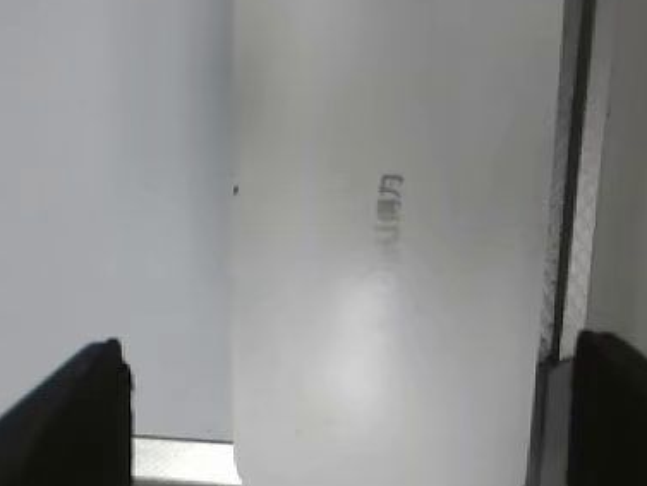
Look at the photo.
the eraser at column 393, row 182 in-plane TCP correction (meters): 0.011 right / 0.009 up
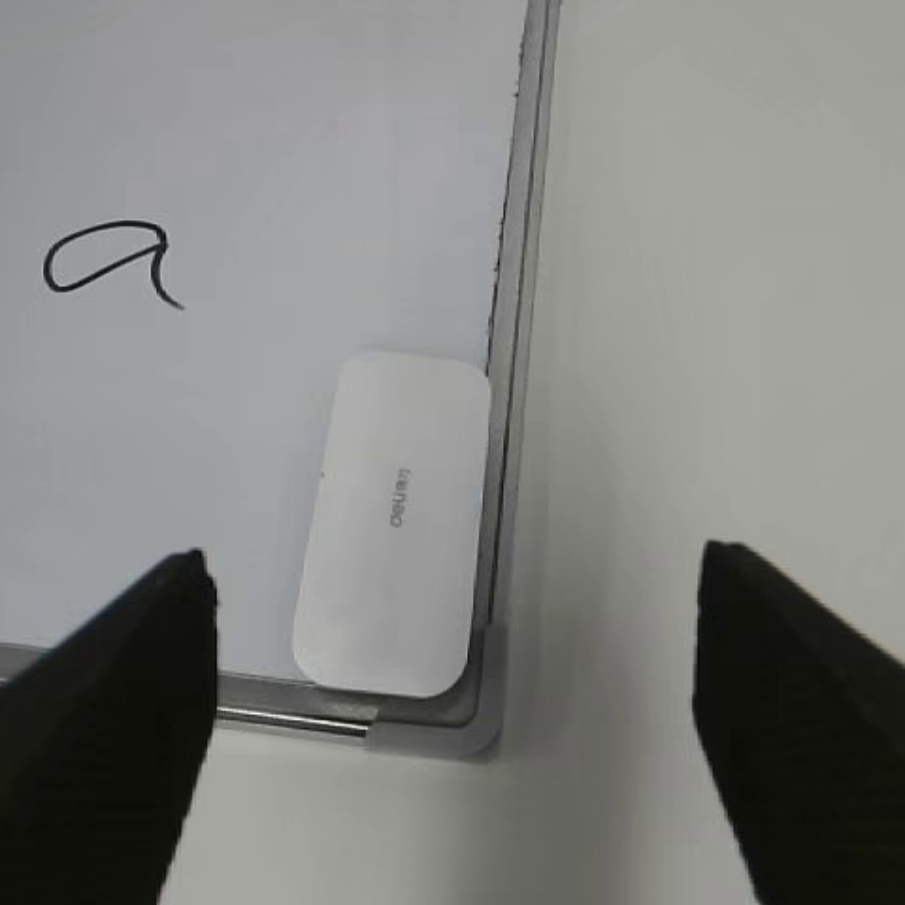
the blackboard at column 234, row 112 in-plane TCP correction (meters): 0.099 left / 0.022 up
